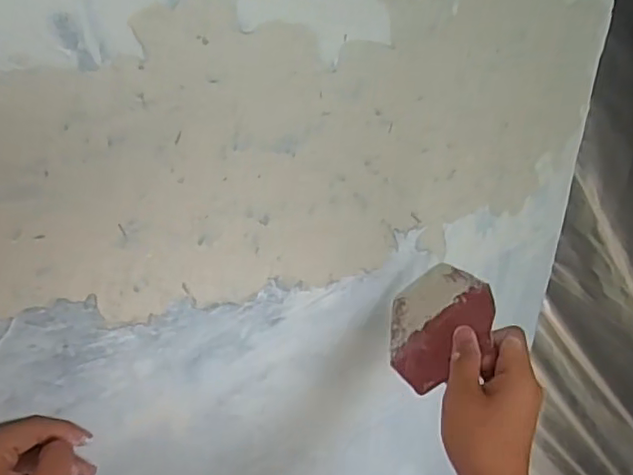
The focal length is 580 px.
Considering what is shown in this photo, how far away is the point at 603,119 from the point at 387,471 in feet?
1.659

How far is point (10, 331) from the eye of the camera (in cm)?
34.6

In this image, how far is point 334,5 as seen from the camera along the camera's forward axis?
1.237 ft

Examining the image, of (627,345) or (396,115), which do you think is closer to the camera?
(396,115)

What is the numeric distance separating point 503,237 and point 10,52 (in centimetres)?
47.8

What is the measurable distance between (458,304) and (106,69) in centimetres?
30.5

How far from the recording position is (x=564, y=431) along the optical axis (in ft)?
3.895

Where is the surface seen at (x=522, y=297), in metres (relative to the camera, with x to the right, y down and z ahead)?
(0.242, 0.071, 0.681)

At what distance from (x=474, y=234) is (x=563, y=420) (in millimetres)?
793

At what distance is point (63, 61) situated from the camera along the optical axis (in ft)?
0.985

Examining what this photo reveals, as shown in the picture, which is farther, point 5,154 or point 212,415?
point 212,415

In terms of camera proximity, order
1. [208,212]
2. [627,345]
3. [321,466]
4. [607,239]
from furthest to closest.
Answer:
[627,345], [607,239], [321,466], [208,212]

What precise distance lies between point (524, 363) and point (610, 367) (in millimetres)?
680

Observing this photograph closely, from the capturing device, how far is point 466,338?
0.421 m

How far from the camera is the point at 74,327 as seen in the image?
14.60 inches

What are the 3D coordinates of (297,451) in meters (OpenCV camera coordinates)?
(-0.019, 0.213, 0.570)

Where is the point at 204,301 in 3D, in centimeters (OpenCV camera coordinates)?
(-8.2, 4.7, 42.1)

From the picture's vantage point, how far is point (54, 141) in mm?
315

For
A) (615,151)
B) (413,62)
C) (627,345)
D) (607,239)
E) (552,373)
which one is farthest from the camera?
(552,373)

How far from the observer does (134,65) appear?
322mm

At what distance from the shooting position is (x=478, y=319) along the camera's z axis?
0.437m

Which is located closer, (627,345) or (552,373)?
(627,345)

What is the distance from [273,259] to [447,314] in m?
0.146
